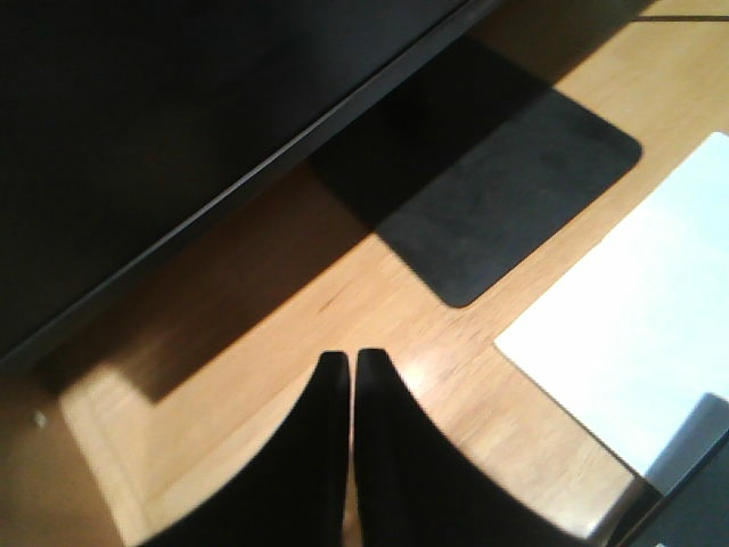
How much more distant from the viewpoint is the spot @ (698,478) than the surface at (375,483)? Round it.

about 17 cm

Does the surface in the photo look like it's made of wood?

Yes, it does

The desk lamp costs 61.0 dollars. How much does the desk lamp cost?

61.0 dollars

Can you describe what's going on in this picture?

A dark gripper points at a wooden surface from the bottom of the view. A flat black rectangle with rounded corners and a white sheet lie on the wood, while a large black panel fills the upper left and casts a shadow. A grey and dark object is partly visible in the lower right corner.

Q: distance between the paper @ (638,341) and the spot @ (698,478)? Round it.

about 9 cm

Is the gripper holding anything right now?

No, nothing visible

